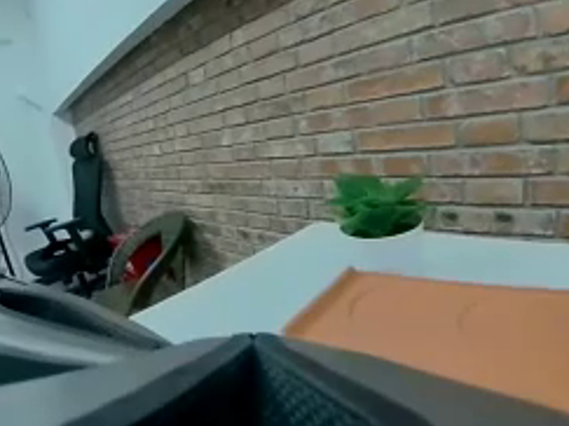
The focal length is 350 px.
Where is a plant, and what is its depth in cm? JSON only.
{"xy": [380, 202], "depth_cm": 40.6}
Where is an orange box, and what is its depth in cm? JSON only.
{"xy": [485, 326], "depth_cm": 23.8}
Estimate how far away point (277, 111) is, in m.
1.014
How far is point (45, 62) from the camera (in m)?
2.607
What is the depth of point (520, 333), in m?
0.215
